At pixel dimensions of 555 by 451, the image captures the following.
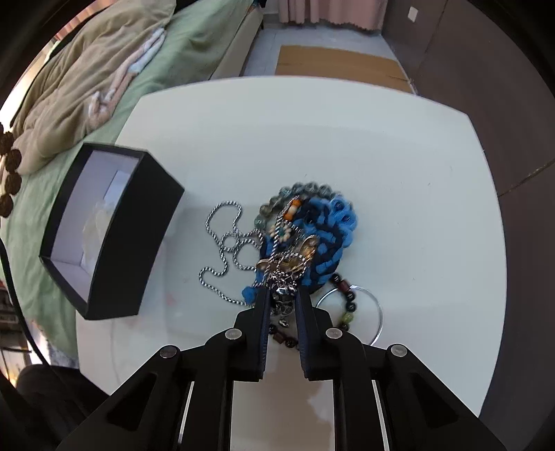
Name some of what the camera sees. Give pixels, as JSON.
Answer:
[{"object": "green bed", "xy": [205, 42]}]

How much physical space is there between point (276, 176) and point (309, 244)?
6.4 cm

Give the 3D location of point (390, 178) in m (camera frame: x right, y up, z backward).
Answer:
(0.089, 0.048, -0.151)

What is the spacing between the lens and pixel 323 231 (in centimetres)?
13.0

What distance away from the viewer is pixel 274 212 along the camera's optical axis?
14.9cm

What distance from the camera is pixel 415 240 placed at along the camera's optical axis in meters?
0.139

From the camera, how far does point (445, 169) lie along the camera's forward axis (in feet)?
0.486

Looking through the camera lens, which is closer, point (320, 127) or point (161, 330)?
point (161, 330)

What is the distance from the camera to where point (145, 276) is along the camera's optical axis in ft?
0.470

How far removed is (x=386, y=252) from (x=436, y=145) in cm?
12.9

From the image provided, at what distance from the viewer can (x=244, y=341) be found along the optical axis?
0.076m

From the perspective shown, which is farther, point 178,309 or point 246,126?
point 246,126

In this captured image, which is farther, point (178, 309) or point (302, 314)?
point (178, 309)

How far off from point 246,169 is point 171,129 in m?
0.104

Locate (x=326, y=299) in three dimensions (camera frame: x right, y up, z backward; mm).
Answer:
(30, -40, -136)

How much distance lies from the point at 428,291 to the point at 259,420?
160mm

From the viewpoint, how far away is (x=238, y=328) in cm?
8.5

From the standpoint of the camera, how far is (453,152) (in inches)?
5.94
